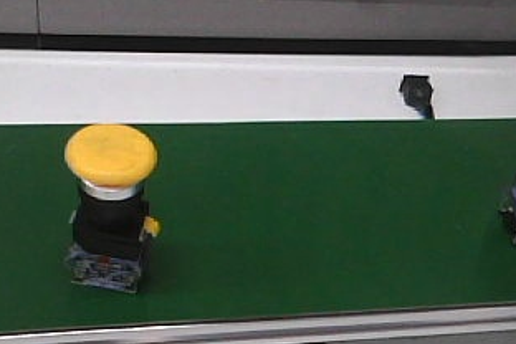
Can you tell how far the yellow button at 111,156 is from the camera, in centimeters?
It's 33.8 centimeters away.
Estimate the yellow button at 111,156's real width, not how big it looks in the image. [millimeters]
The yellow button at 111,156: about 38 millimeters.
